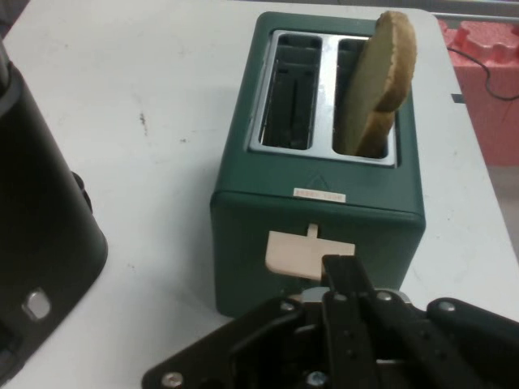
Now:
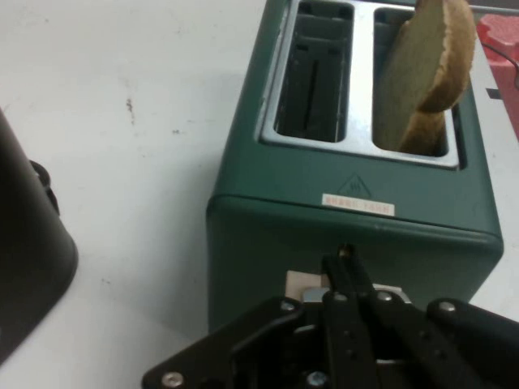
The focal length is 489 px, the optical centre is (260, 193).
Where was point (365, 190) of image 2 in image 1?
[324, 184]
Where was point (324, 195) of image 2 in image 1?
[295, 189]
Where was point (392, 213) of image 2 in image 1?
[344, 200]
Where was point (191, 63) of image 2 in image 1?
[193, 80]
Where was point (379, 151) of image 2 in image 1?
[337, 155]
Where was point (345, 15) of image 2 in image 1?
[316, 46]
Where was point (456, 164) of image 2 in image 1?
[394, 163]
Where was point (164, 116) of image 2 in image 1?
[172, 127]
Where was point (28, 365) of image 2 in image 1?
[72, 333]
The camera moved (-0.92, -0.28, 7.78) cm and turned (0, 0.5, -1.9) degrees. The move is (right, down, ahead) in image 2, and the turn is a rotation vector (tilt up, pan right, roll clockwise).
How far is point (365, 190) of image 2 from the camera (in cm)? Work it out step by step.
In image 1: (324, 184)
Lens distortion: small
Without the rotation = (324, 184) rotated by (0, -0.5, 1.9) degrees = (320, 186)
Shift in x = 320 - 365 = -45 px
Pixels from centre = 320 - 260 = 60 px
Depth = (focal length * move right - pixels from centre * move ahead) / shift = (489 * (-0.92) - 60 * 7.78) / (-45) = (-449.88 - 466.8) / (-45) = -916.68 / (-45) = 20.4 cm
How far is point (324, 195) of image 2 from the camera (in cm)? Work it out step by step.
In image 1: (295, 189)
Lens distortion: small
Without the rotation = (295, 189) rotated by (0, -0.5, 1.9) degrees = (291, 190)
Shift in x = 291 - 324 = -33 px
Pixels from centre = 291 - 260 = 31 px
Depth = (focal length * move right - pixels from centre * move ahead) / shift = (489 * (-0.92) - 31 * 7.78) / (-33) = (-449.88 - 241.18) / (-33) = -691.06 / (-33) = 20.9 cm
